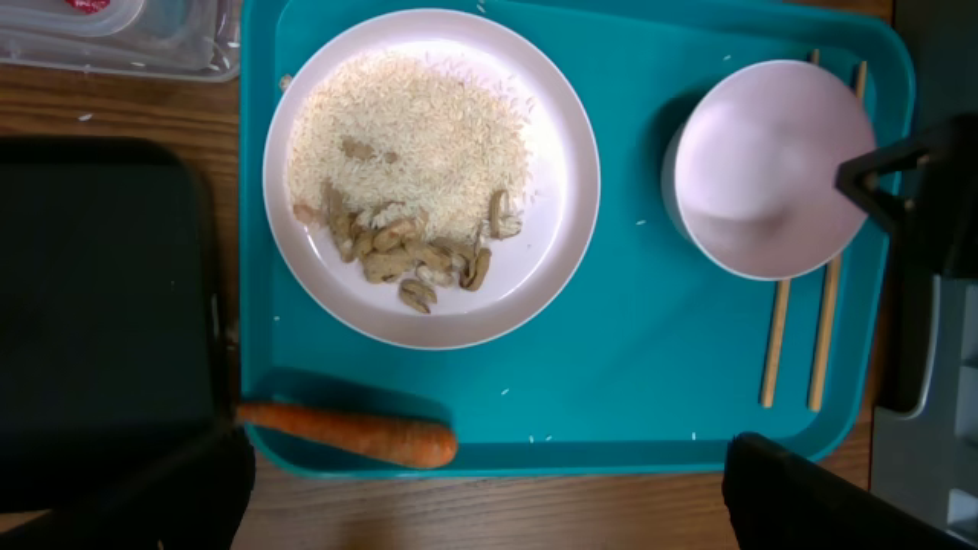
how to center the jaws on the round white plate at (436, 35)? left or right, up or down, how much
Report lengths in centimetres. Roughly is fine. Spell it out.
left by three centimetres / up by seven centimetres
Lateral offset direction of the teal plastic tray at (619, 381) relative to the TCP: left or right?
right
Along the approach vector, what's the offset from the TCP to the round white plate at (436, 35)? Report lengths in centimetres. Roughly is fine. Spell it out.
twenty-three centimetres
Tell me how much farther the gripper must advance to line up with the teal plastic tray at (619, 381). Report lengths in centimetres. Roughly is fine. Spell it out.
twenty centimetres
